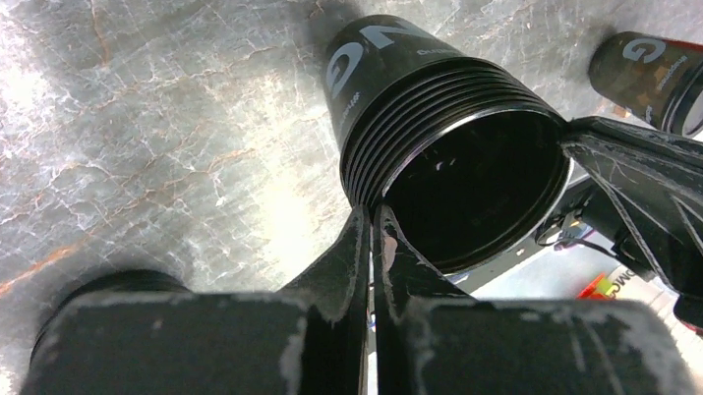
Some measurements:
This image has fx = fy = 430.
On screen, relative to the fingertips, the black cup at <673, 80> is higher.
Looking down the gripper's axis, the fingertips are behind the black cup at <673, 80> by 19 centimeters.
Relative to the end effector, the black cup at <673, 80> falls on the right.
